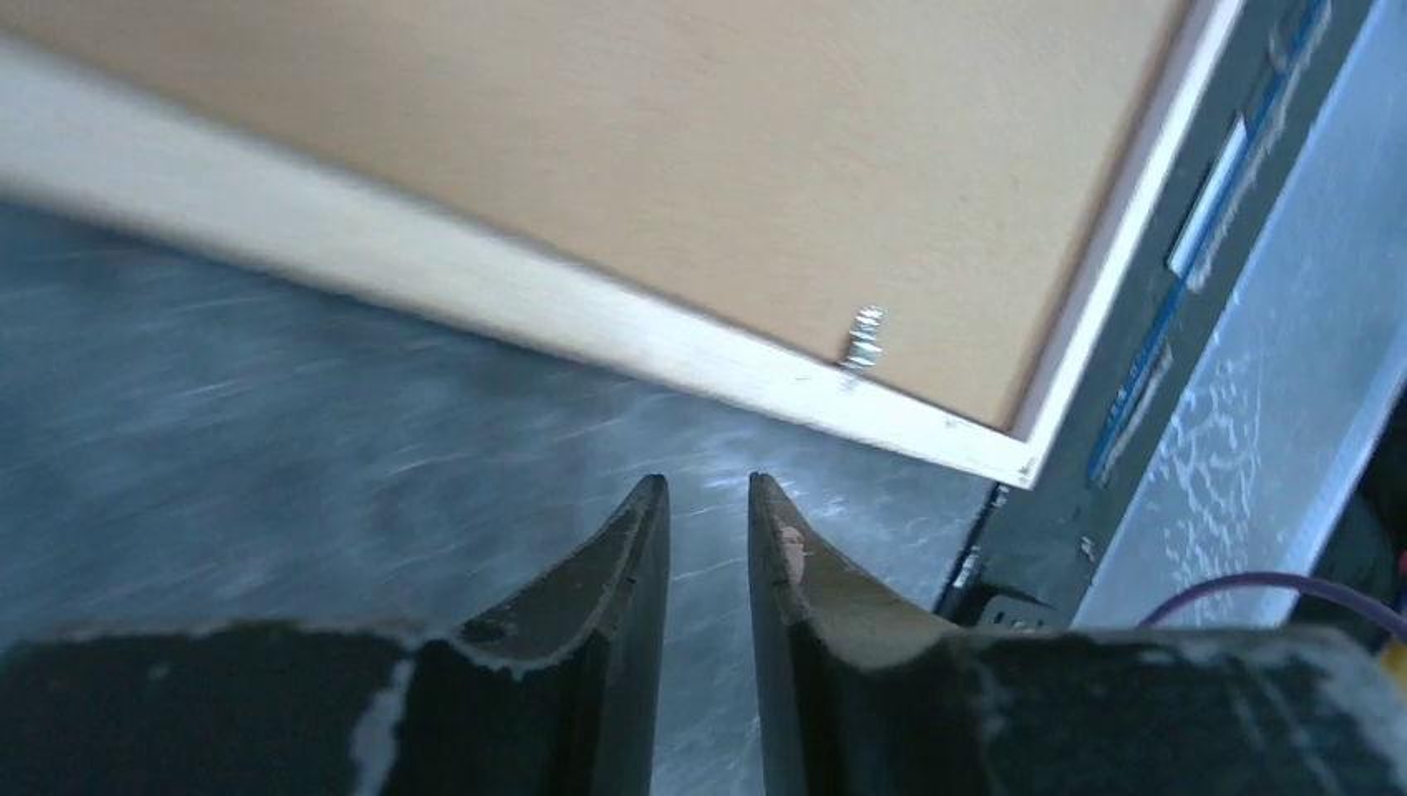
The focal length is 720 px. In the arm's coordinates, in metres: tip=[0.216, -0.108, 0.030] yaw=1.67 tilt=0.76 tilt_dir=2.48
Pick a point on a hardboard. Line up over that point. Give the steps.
Hardboard: pixel (798, 158)
Going straight down, the gripper lands at: (637, 441)
Offset right in the image ~ 0.040 m
Offset up in the image ~ 0.064 m
Image right, in the arm's axes = (cos(yaw), sin(yaw)) = (cos(1.67), sin(1.67)) = (-0.099, 0.995)
Image up, in the arm's axes = (-sin(yaw), cos(yaw)) = (-0.995, -0.099)
Move = offset right * image right + offset up * image up = 0.040 * (-0.099, 0.995) + 0.064 * (-0.995, -0.099) = (-0.068, 0.033) m
Goal = tip + move = (0.216, -0.108) + (-0.068, 0.033) = (0.148, -0.075) m
Length of the move = sqrt((-0.068)**2 + 0.033**2) = 0.076 m
Lined up before moving (within 0.02 m)? 0.076 >= 0.02, so no
